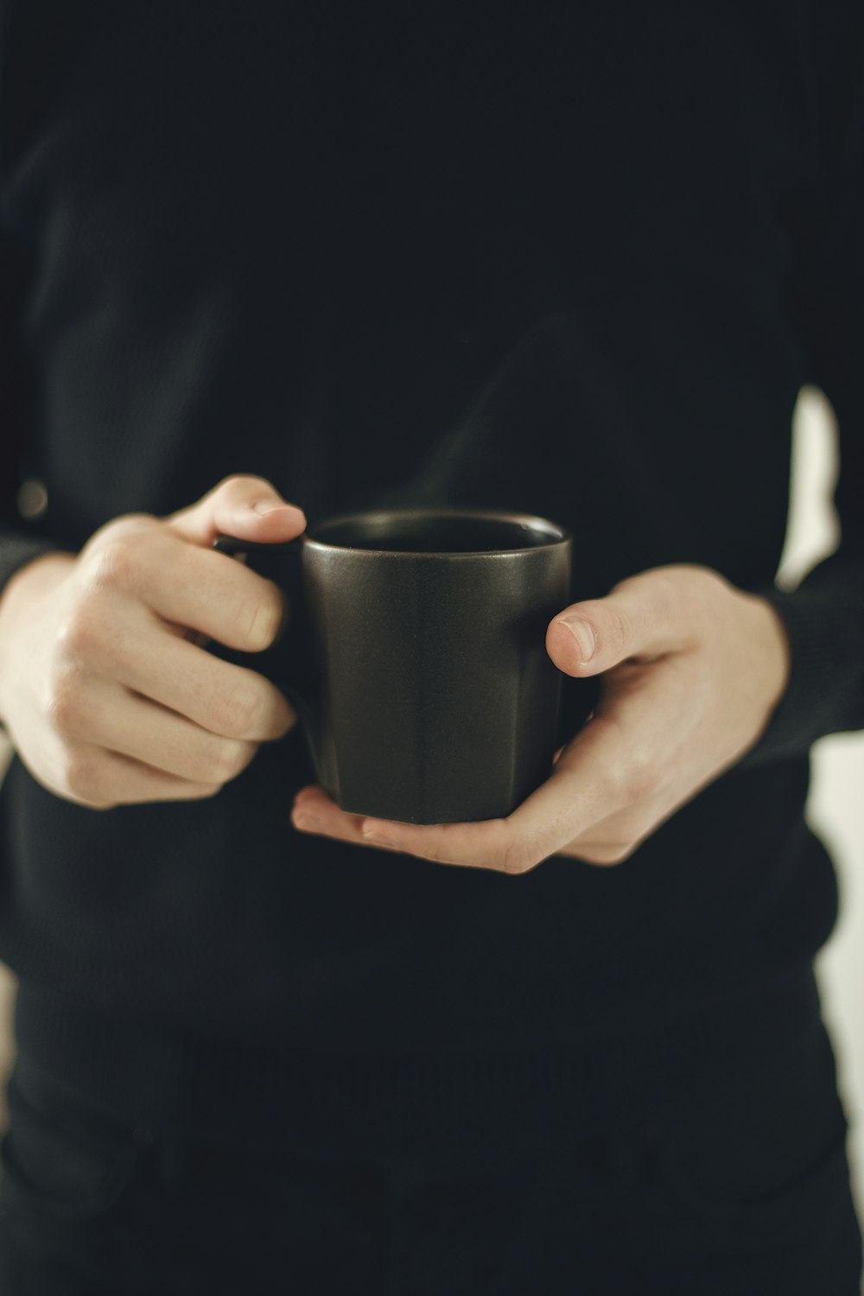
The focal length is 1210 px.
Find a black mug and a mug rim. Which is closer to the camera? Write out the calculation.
Black mug: pixel (424, 656), depth ~ 34.4 cm
Mug rim: pixel (447, 512), depth ~ 39.7 cm
Compare the depths: 34.4 < 39.7
Answer: black mug
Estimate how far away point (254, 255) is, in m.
0.45
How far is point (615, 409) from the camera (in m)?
0.46
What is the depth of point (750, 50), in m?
0.45
